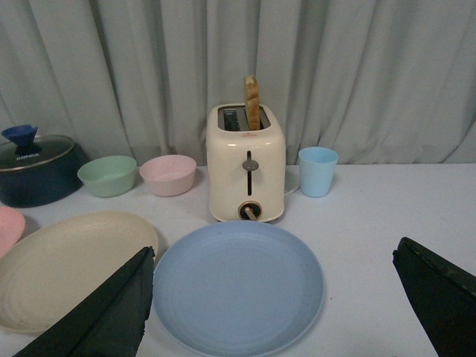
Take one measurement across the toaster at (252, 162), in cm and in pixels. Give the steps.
Real span ~ 12.6 cm
Edge pixels: (207, 162), (285, 162)
Span in the image = 285 - 207 = 78 px
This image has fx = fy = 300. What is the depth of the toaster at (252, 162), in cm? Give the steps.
Depth = focal length * real span / span in the image = 300 * 12.6 / 78 = 48.5 cm
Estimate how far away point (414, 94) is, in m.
0.620
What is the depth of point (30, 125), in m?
0.617
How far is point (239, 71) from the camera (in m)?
0.593
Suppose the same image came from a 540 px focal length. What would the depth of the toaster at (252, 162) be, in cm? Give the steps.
Depth = focal length * real span / span in the image = 540 * 12.6 / 78 = 87.2 cm
